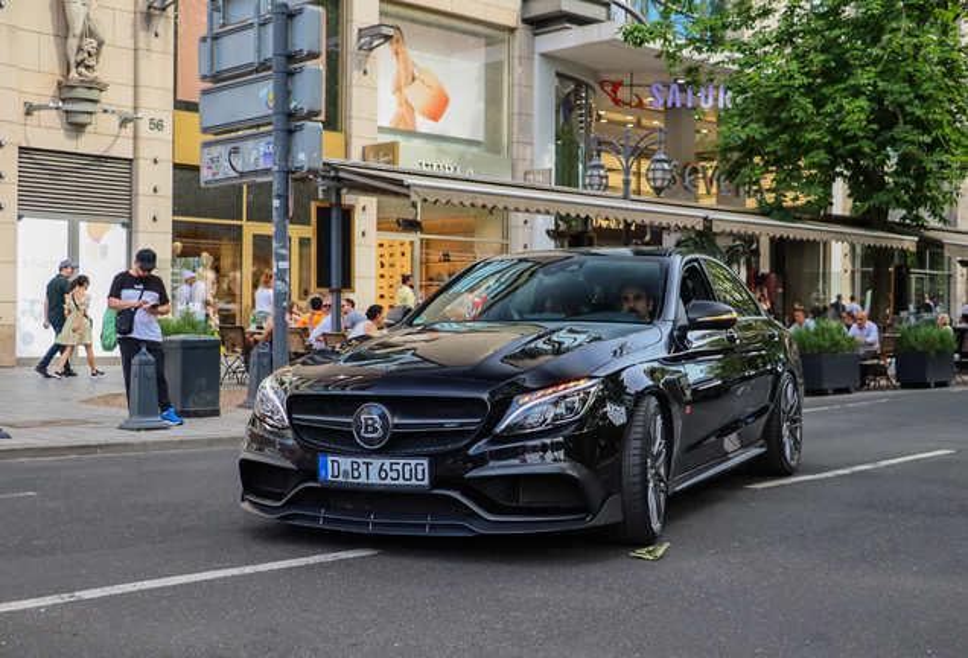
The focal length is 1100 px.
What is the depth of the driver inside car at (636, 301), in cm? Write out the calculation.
Edges: (642, 286), (642, 321)
True span ~ 19.3 cm
Span in pixels = 321 - 286 = 35 px
Depth = focal length * true span / span in pixels = 1100 * 19.3 / 35 = 606.6 cm
